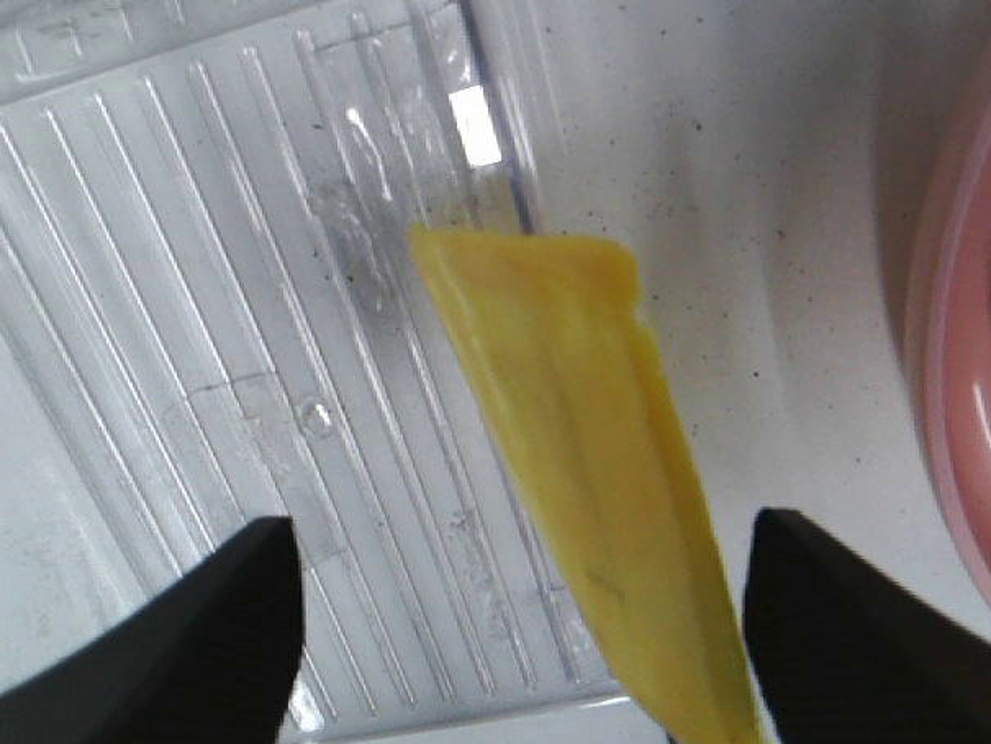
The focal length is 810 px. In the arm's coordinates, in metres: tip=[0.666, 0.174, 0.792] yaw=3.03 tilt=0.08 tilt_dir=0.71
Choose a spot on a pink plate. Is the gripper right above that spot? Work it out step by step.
Pink plate: at (980, 263)
Spot straight below the gripper: (524, 503)
Offset right in the image ≈ 0.081 m
Offset up in the image ≈ 0.035 m
Image right, in the arm's axes = (cos(yaw), sin(yaw)) = (cos(3.03), sin(3.03)) = (-0.994, 0.111)
Image up, in the arm's axes = (-sin(yaw), cos(yaw)) = (-0.111, -0.994)
Move = offset right × image right + offset up × image up = 0.081 × (-0.994, 0.111) + 0.035 × (-0.111, -0.994) = (-0.084, -0.026) m
New position = tip + move = (0.666, 0.174) + (-0.084, -0.026) = (0.582, 0.148) m
Distance to move = √((-0.084)² + (-0.026)²) = 0.088 m
Lined up (within 0.02 m)? 0.088 ≥ 0.02, so no
